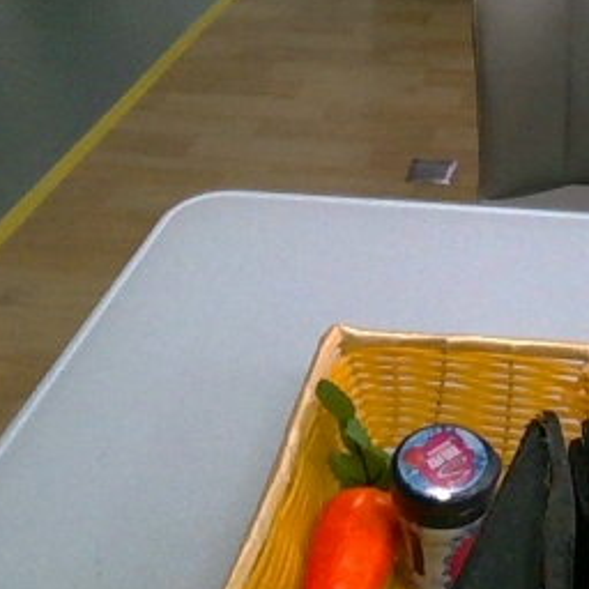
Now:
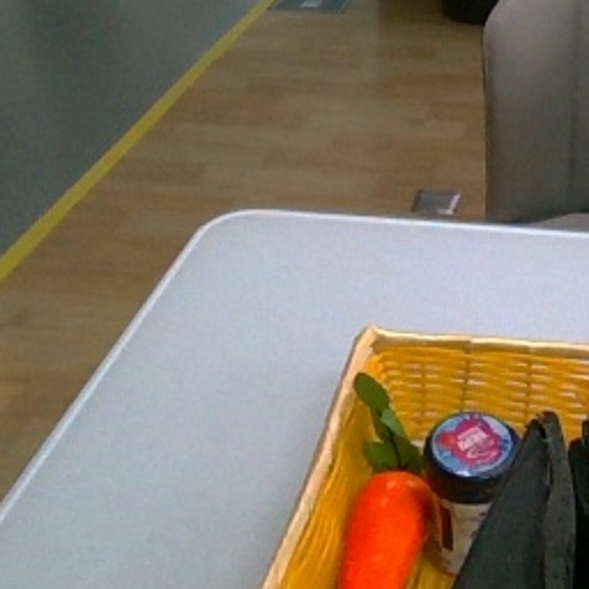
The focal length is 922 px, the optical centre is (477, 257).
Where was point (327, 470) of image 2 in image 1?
[286, 488]
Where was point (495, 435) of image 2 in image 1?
[469, 451]
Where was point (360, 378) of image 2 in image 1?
[322, 385]
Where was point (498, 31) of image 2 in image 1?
out of view
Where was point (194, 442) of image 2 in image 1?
[152, 449]
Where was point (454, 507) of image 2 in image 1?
[423, 531]
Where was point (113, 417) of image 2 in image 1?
[67, 421]
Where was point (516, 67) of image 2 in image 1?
[507, 34]
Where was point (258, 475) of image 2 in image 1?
[220, 484]
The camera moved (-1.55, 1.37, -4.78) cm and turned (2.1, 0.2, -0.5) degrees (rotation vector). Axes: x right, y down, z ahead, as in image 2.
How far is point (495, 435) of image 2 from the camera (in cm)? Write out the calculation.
Match in image 1: (469, 451)
Lens distortion: small
Without the rotation = (469, 451) rotated by (-2.1, -0.2, 0.5) degrees = (464, 486)
Parallax in y = 486 − 435 = 51 px
Pixels from centre = 486 − 257 = 229 px
Depth = (focal length × move down − pixels from centre × move ahead) / parallax = (922 × 1.37 − 229 × (-4.78)) / 51 = (1263.14 − (-1094.62)) / 51 = 2357.76 / 51 = 46.2 cm
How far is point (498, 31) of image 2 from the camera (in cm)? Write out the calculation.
Match in image 1: out of view, so can't triangulate
Depth by eye ≈ 105.2 cm
